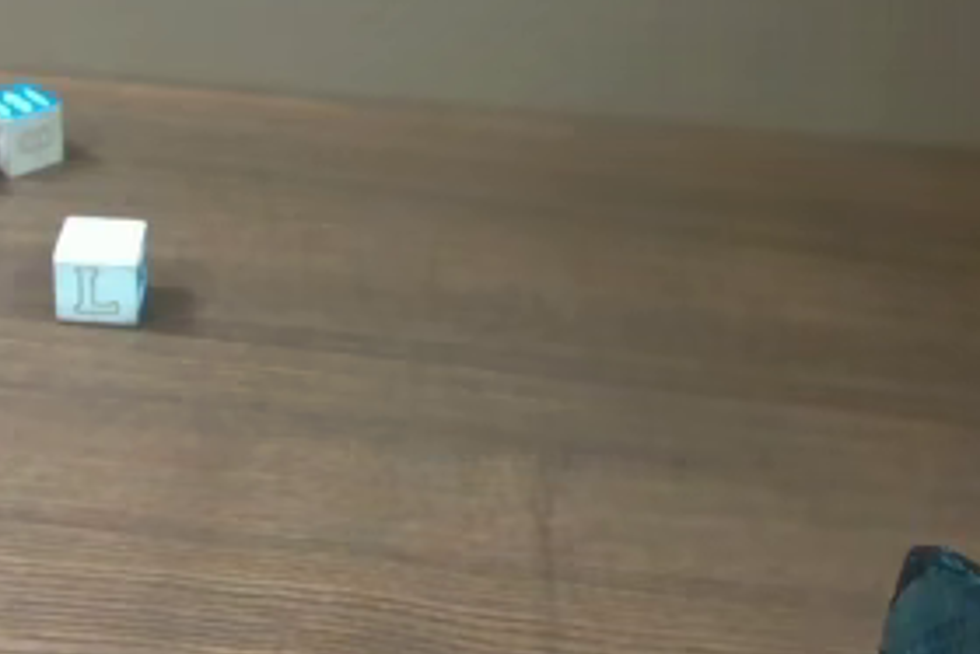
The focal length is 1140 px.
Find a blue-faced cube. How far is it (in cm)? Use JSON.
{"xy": [106, 243], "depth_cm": 42.0}
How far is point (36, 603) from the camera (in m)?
0.31
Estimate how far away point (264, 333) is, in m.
0.43
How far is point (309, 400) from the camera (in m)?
0.39
